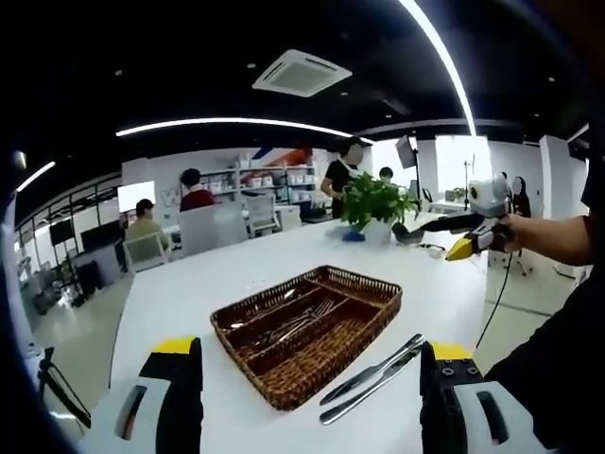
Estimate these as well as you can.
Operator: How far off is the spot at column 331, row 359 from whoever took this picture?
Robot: 24cm
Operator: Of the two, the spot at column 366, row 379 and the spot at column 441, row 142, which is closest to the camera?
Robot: The spot at column 366, row 379
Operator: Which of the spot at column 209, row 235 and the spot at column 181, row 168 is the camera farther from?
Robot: The spot at column 181, row 168
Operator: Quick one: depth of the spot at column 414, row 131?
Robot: 399cm
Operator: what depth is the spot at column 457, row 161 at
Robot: 337cm
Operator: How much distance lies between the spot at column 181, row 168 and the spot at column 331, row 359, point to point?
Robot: 561cm
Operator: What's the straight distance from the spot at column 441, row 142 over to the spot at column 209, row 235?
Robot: 500cm
